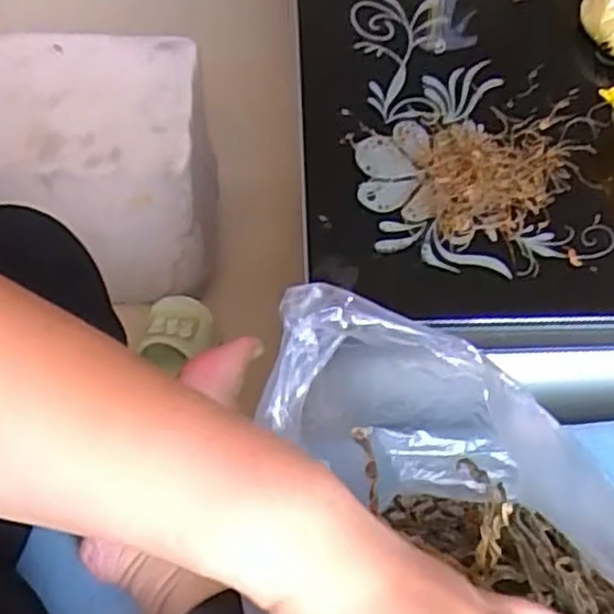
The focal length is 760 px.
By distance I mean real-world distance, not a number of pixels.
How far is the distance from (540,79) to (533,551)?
0.449m

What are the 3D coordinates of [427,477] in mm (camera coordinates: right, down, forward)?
(70, 98, 423)

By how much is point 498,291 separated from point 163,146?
54.5 centimetres

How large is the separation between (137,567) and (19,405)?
0.217 m

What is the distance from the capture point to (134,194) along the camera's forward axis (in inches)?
35.45

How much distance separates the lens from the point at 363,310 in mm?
317

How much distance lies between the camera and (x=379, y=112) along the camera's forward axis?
0.637 metres

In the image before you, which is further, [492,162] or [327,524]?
[492,162]

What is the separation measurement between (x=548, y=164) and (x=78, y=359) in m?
0.427

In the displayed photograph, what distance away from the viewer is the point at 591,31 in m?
0.686

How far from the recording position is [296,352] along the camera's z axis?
13.07 inches

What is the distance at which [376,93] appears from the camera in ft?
2.118

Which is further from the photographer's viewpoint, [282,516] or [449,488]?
[449,488]

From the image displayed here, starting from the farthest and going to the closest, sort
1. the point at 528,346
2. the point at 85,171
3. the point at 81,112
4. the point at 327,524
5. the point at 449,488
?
the point at 81,112, the point at 85,171, the point at 528,346, the point at 449,488, the point at 327,524

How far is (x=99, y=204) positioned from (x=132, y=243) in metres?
0.077

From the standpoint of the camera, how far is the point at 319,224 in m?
0.556

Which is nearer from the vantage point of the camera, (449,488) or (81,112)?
(449,488)

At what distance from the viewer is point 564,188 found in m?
0.581

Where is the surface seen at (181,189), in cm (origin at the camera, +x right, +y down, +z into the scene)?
(-14.6, -13.7, 93.1)

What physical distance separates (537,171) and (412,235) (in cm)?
11.8

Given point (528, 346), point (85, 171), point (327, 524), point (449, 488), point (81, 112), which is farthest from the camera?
point (81, 112)

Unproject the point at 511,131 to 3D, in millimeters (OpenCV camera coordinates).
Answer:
(167, -141, 616)

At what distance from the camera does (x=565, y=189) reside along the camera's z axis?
1.901 feet
